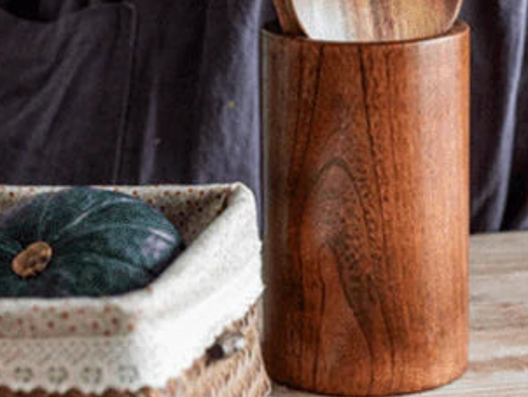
[request] longest dimension the teak cylindrical container
(Unit: millimeters)
[reply] approximately 174 millimeters
[request] What's the teak cylindrical container's width? (Unit: millimeters)
[reply] approximately 101 millimeters
